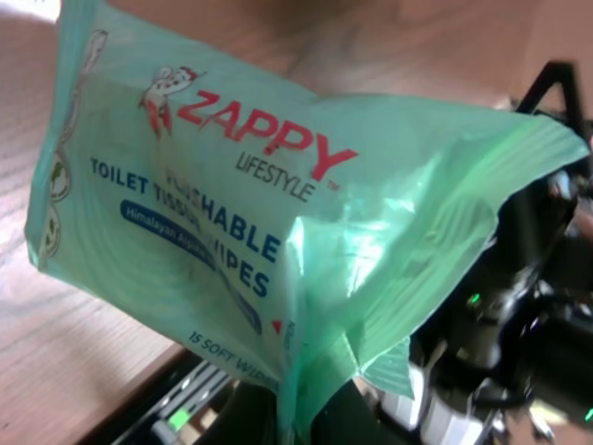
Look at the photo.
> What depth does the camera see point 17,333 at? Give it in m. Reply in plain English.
Depth: 0.248 m.
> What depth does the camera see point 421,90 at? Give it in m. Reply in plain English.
Depth: 0.491 m.
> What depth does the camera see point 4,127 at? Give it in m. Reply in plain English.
Depth: 0.197 m.
